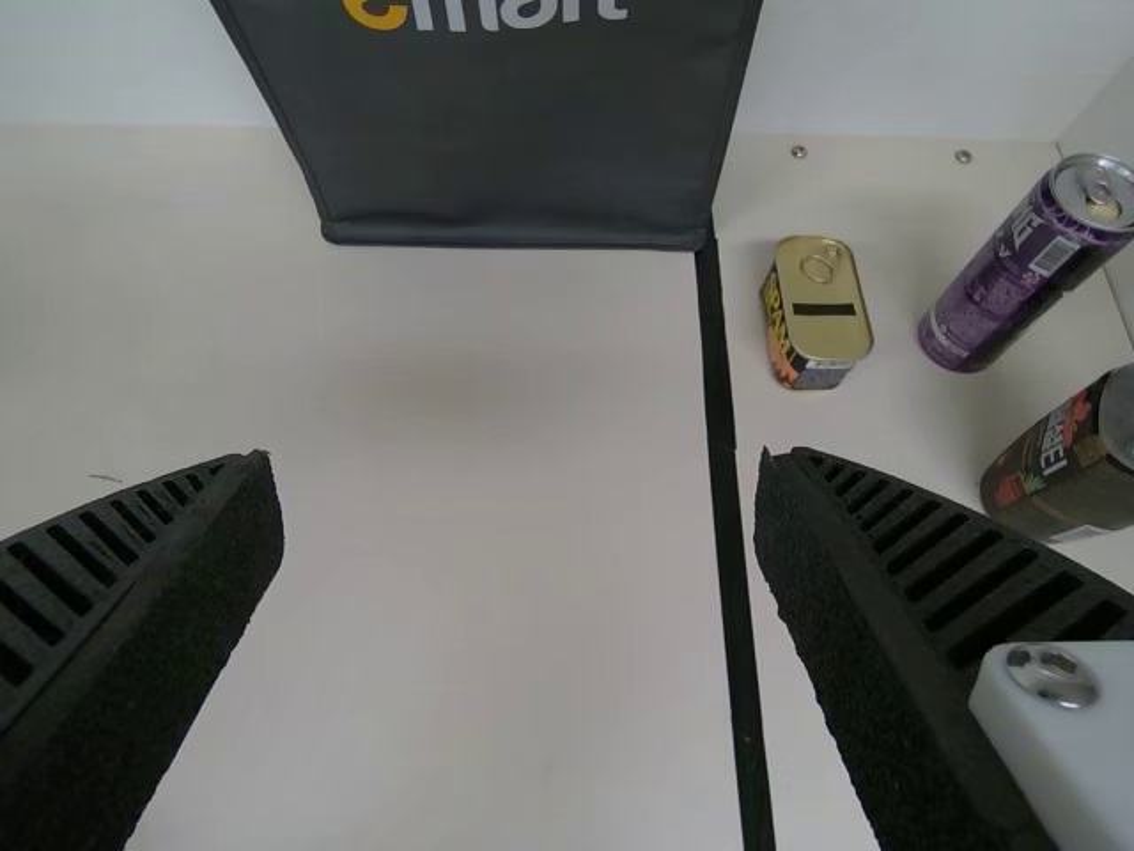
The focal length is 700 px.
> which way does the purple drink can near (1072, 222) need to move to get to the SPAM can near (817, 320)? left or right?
Left
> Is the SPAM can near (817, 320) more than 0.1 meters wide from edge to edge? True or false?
False
